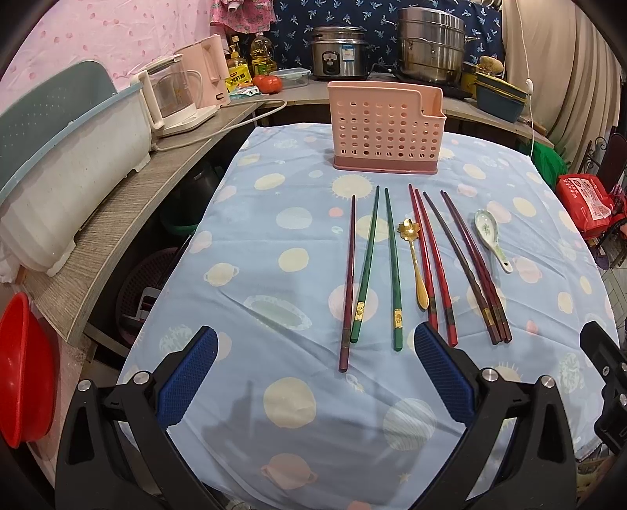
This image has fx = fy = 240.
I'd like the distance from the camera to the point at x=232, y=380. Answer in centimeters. 19.0 cm.
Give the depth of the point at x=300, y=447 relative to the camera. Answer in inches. 5.8 in.
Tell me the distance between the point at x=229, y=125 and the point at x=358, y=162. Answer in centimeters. 31.9 cm.
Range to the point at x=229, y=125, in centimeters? 47.3 cm.
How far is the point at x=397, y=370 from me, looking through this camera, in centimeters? 18.3 cm.
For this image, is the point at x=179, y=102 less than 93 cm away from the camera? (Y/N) Y.
